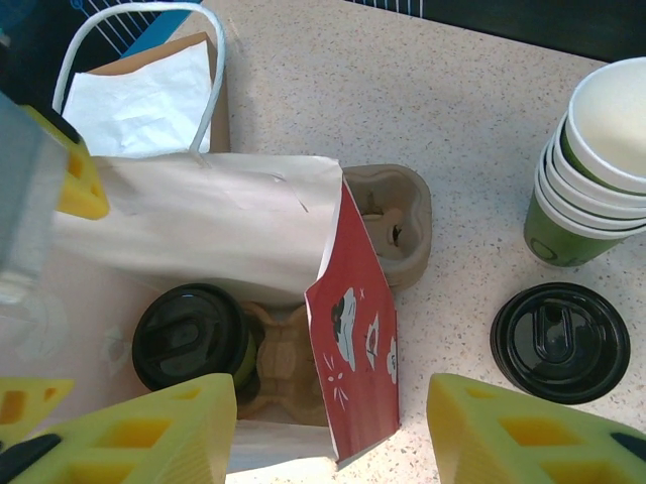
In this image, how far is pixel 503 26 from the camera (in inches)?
18.98

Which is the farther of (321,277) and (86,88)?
(86,88)

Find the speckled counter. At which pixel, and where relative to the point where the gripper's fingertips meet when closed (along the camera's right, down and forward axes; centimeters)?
(454, 91), offset (15.6, -22.3, 38.3)

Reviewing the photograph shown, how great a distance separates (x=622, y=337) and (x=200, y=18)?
2.337 feet

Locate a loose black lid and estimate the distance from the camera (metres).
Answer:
(561, 342), 0.308 metres

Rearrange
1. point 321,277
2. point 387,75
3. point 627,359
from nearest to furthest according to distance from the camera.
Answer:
point 321,277
point 627,359
point 387,75

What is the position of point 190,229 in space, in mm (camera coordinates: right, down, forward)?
(-81, -10, 238)

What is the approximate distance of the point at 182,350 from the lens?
0.287 metres

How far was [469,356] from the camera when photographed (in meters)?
0.359

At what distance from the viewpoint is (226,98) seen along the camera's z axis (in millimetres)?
555

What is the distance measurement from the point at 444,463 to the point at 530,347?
0.272 metres

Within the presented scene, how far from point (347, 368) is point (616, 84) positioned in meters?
0.235

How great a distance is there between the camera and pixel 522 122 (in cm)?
43.9

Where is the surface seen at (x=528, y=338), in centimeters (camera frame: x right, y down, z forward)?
(16.3, 7.4, 31.4)

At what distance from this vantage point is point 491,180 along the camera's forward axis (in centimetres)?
42.0

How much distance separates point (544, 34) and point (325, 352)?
0.502m

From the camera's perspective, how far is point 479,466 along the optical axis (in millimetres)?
63

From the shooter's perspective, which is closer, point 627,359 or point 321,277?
point 321,277

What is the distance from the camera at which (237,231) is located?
232mm
